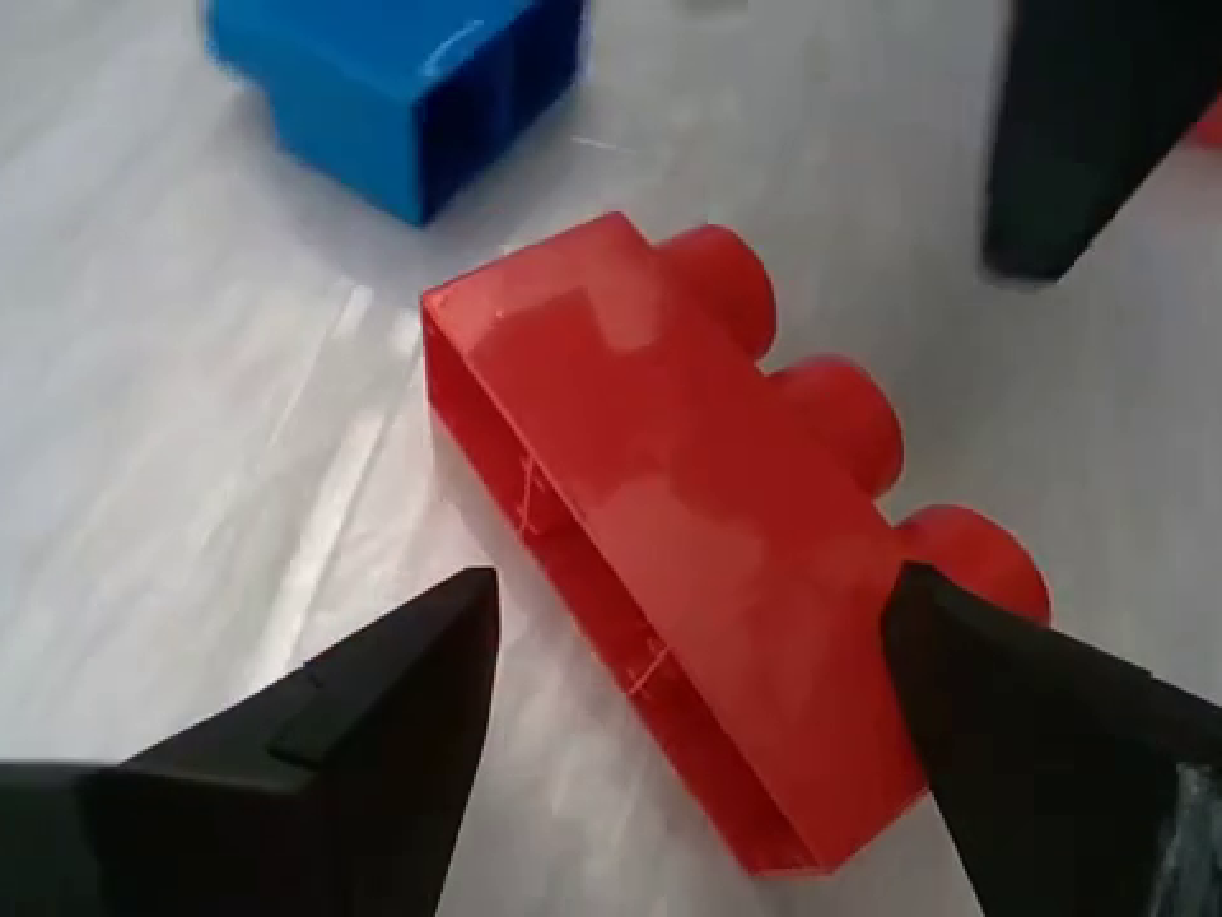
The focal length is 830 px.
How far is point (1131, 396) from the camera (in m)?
0.17
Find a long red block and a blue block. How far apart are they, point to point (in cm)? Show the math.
Long red block: pixel (683, 472), depth ~ 12.2 cm
Blue block: pixel (408, 85), depth ~ 14.7 cm
Offset in the image plane ~ 8.3 cm
Depth offset = 14.7 - 12.2 = 2.5 cm
Straight-line distance = sqrt(offset in the image plane**2 + depth offset**2) = sqrt(8.3**2 + 2.5**2) = 8.7 cm
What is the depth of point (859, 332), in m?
0.17
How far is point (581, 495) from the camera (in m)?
0.12
